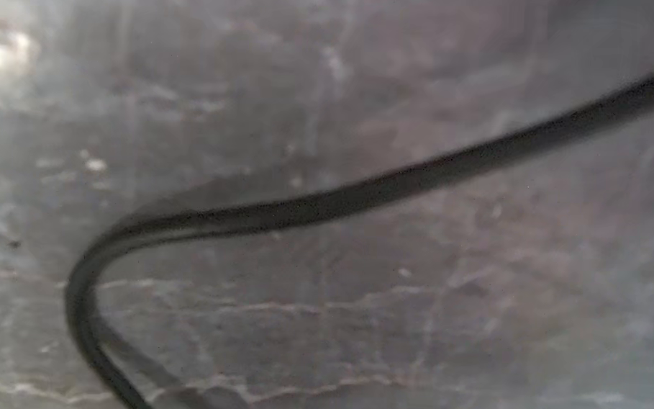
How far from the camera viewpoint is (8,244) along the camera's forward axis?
0.05 metres

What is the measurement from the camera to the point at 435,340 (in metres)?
0.08

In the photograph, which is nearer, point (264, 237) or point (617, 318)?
point (264, 237)

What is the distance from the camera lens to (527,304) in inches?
3.05

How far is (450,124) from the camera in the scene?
0.06 metres

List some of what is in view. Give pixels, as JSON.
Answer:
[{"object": "thin black charging cable", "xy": [432, 176]}]

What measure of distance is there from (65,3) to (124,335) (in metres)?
0.04

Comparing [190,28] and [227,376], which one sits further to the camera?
[227,376]

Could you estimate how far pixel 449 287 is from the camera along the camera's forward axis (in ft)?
0.24

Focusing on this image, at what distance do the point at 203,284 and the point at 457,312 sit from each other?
3.7cm

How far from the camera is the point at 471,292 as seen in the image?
7.4 cm

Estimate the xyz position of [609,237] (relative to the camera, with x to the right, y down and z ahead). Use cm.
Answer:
(3.5, 0.4, 7.3)

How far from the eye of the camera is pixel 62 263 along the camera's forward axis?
56mm

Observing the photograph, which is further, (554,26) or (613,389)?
(613,389)

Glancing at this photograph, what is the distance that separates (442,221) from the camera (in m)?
0.07

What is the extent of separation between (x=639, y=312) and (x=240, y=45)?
0.07m

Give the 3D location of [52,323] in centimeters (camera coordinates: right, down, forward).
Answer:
(-3.9, 1.6, 6.1)
